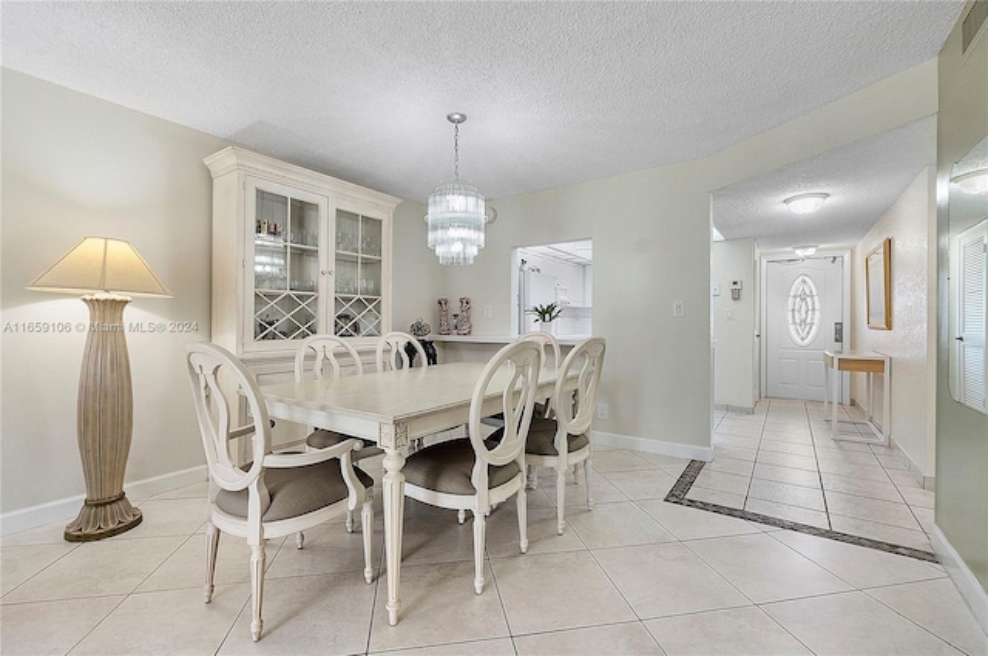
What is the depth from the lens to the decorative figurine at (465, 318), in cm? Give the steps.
Edge pixels: (466, 296), (464, 335)
Real size parallel to the image plane ≈ 39.6 cm
Size in pixels = √((466 - 464)² + (335 - 296)²) = 39 px
Focal length ≈ 440 px
Depth = focal length · real size / size in pixels = 440 · 39.6 / 39 = 446.8 cm
